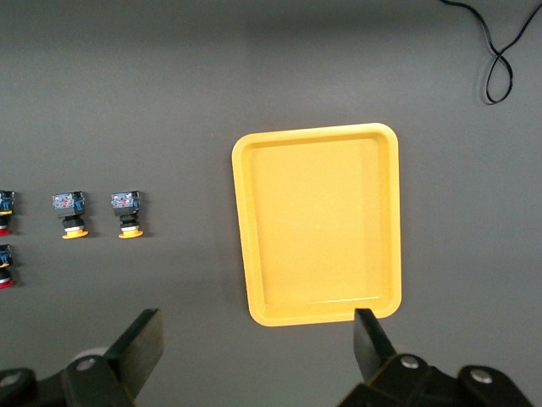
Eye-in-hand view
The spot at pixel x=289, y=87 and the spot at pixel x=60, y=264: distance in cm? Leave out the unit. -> 52.0
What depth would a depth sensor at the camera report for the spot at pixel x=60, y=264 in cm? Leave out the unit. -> 60.0
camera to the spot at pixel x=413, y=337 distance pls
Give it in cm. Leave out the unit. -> 60.7
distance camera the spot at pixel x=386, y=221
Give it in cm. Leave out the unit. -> 55.5
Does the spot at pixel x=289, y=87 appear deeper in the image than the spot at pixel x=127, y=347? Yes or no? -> yes
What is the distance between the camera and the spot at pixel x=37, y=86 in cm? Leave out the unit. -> 54.5
